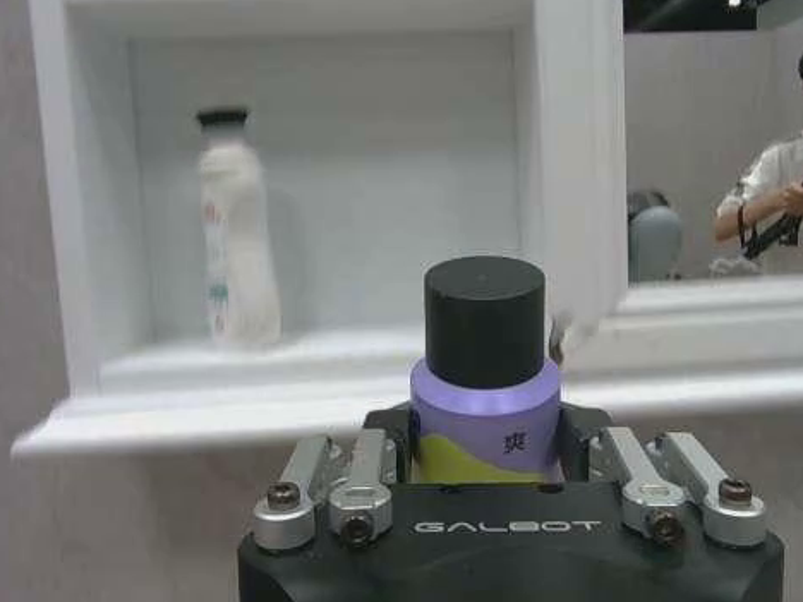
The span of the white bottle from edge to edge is 3.6 cm.
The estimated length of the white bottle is 14.2 cm.
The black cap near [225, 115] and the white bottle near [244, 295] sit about 10.8 cm from each other.
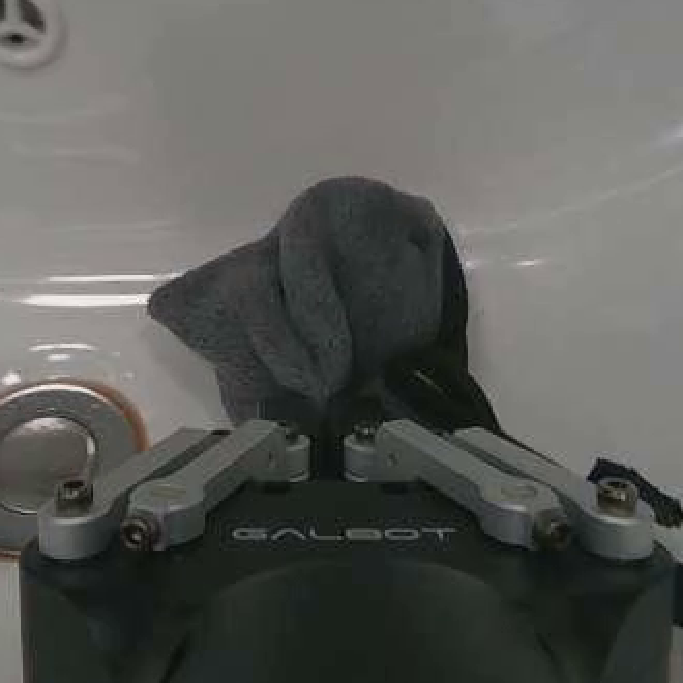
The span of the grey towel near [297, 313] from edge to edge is 4.7 cm.
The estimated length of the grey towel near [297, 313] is 7.8 cm.
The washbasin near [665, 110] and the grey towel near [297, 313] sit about 12.4 cm from each other.
